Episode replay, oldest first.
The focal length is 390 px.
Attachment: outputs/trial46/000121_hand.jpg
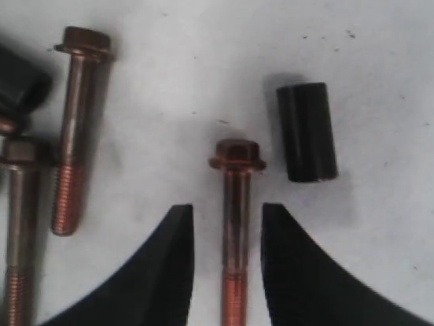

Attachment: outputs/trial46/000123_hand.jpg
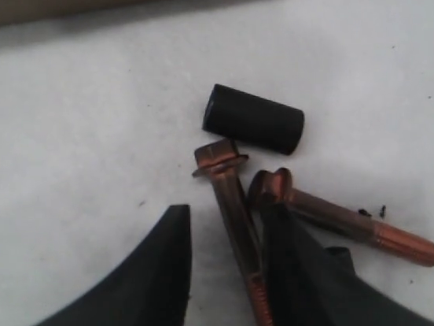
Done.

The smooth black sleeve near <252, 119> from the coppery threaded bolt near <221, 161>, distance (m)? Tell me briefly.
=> About 0.019 m.
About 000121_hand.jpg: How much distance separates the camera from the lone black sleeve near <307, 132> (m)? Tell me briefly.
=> Approximately 0.131 m.
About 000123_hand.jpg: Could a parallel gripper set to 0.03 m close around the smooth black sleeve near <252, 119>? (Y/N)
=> Y
